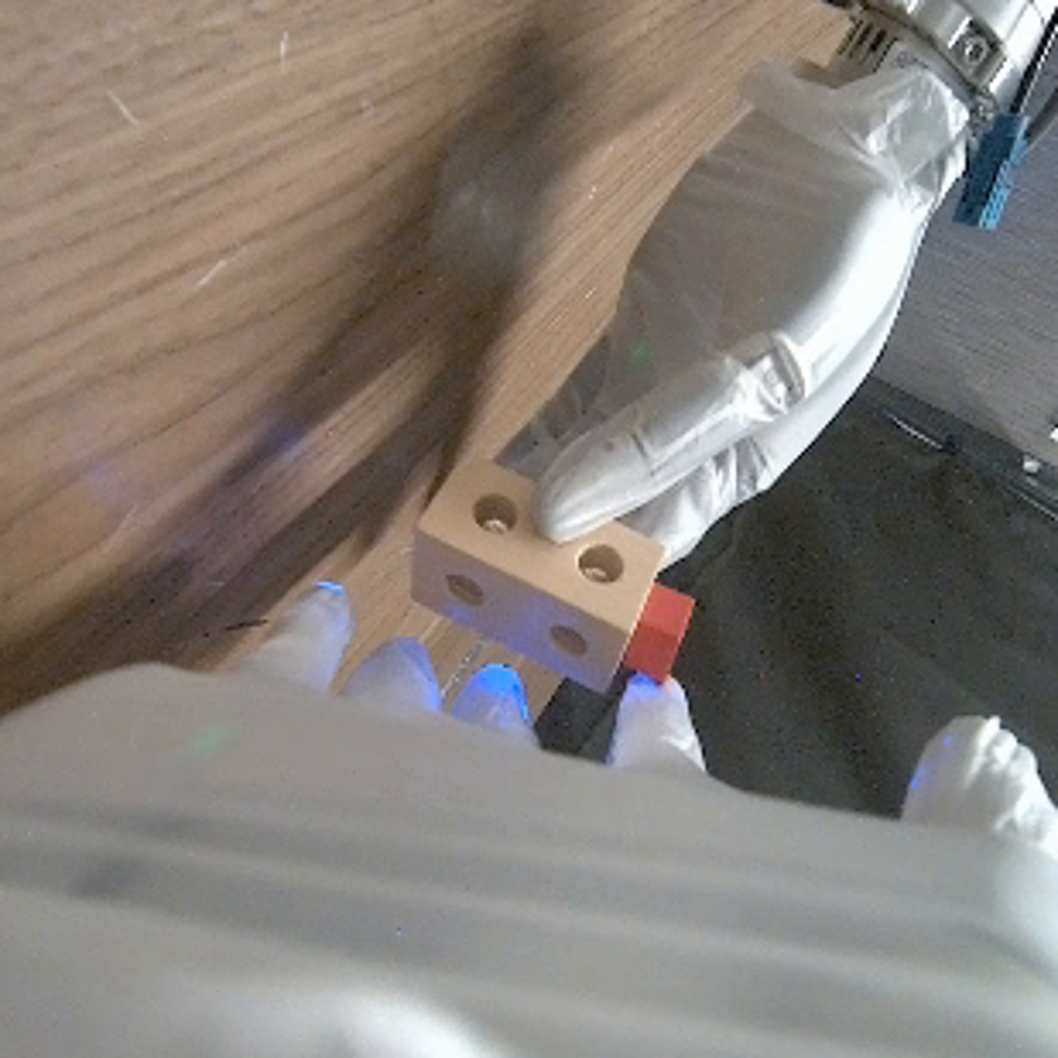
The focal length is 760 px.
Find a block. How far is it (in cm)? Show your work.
Location: (549, 597)
Endpoints: (421, 518), (637, 622)
Apparent span = sqrt((637 - 421)**2 + (622 - 518)**2) = 240 px
Physical span ~ 6.7 cm
Depth = focal length * physical span / apparent span = 760 * 6.7 / 240 = 21.2 cm
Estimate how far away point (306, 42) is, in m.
0.17
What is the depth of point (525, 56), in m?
0.24
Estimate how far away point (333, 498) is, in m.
0.26
